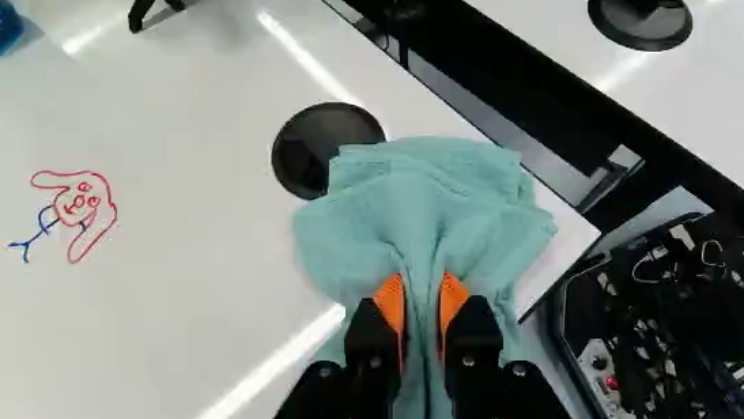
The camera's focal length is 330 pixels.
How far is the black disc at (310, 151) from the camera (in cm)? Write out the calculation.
True span ≈ 8.8 cm
Opposite edges: (278, 181), (361, 107)
Span in the image = sqrt((361 - 278)^2 + (181 - 107)^2) = 111 px
Distance = focal length * true span / span in the image = 330 * 8.8 / 111 = 26.2 cm
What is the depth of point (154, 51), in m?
0.297
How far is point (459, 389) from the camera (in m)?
0.115
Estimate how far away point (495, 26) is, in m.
0.282
